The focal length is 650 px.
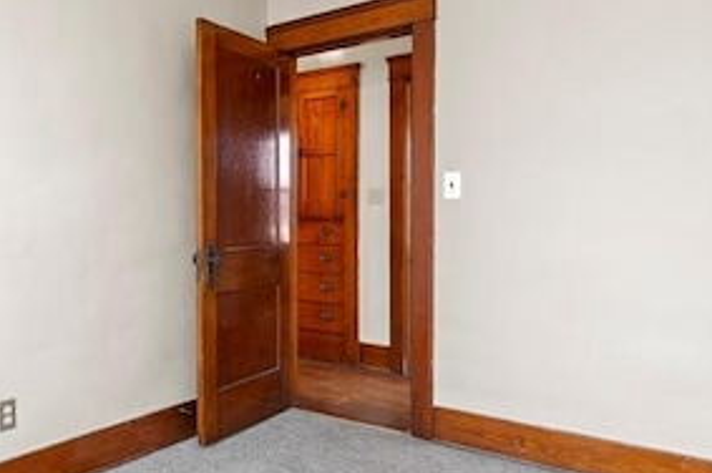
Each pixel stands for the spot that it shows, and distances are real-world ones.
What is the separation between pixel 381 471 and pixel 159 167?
1776 mm

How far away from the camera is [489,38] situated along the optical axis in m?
3.28

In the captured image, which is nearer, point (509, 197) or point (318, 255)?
point (509, 197)

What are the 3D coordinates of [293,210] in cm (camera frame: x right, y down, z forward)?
(-40, -16, 380)

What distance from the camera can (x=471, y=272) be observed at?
132 inches

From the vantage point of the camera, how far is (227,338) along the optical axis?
10.9ft

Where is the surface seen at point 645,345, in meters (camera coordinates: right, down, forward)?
(1.16, 0.45, 2.98)

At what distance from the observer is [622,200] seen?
301cm

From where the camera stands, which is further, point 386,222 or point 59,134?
point 386,222

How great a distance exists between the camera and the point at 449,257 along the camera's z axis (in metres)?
3.39

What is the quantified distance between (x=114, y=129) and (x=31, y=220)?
61cm

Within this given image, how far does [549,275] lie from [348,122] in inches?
93.0

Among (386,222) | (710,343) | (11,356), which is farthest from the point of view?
(386,222)

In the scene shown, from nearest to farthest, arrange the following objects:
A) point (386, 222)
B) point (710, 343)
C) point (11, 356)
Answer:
point (11, 356)
point (710, 343)
point (386, 222)

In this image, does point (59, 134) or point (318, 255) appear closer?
point (59, 134)

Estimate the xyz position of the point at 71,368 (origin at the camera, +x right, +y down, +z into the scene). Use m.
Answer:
(-1.25, 0.58, 2.66)

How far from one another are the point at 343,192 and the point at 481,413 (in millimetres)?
2246

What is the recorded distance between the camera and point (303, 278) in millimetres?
5332

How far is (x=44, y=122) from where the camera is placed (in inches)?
99.9

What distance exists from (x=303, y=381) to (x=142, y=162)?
2.15 m

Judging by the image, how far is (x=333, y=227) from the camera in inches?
203

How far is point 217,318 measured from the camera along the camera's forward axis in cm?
325

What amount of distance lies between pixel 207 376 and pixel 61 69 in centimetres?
160
